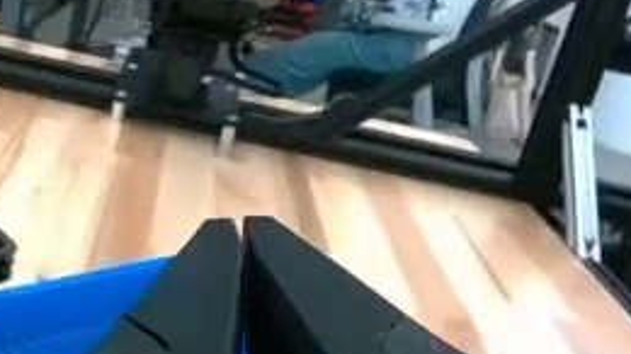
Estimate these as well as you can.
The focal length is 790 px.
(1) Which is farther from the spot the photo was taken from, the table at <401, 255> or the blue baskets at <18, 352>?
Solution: The table.
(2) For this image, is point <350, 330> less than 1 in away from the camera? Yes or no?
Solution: No.
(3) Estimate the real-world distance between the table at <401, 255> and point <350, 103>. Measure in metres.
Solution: Roughly 0.23 m.
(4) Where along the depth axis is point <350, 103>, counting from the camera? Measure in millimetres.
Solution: Roughly 809 mm.
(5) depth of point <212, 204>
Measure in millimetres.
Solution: Roughly 601 mm.
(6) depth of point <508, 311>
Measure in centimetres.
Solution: Roughly 59 cm.
